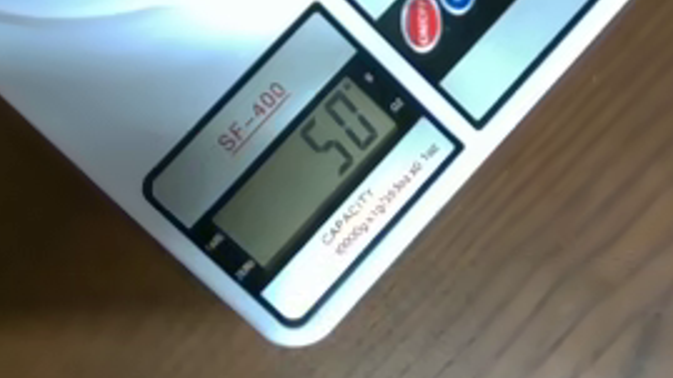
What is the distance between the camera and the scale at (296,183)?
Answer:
212 mm.
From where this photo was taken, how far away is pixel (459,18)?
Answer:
222 mm.
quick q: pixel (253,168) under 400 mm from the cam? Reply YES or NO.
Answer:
YES.
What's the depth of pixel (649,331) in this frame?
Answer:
234 mm.
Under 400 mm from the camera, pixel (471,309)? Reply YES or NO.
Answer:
YES.
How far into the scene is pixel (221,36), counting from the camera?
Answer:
211 mm.
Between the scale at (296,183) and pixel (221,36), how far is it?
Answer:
43 mm.
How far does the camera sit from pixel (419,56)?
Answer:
220 mm.
